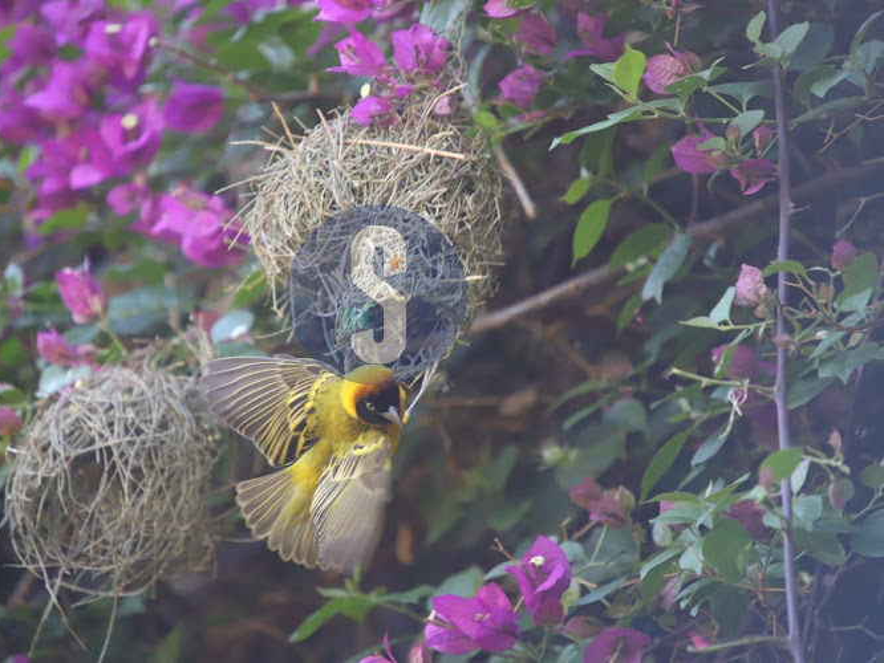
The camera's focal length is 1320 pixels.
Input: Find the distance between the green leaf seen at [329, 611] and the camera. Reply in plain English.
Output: Looking through the camera, the green leaf seen at [329, 611] is about 685 mm away.
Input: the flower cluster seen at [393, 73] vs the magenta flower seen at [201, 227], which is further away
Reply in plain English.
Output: Checking the flower cluster seen at [393, 73] against the magenta flower seen at [201, 227], the farther from the camera turns out to be the magenta flower.
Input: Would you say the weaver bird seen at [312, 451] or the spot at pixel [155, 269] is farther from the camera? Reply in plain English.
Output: Of the weaver bird seen at [312, 451] and the spot at pixel [155, 269], the more remote from the camera is the spot at pixel [155, 269].
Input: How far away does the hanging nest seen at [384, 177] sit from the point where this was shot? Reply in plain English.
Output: The range from the camera to the hanging nest seen at [384, 177] is 587 mm.
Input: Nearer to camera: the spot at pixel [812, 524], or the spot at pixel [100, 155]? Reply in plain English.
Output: Checking the spot at pixel [812, 524] against the spot at pixel [100, 155], the one with less depth is the spot at pixel [812, 524].
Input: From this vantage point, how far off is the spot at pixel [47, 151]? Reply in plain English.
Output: The z-distance from the camera to the spot at pixel [47, 151] is 808 mm.
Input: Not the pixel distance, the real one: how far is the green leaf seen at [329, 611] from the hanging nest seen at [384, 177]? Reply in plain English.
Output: Straight-line distance, the green leaf seen at [329, 611] to the hanging nest seen at [384, 177]: 238 mm.
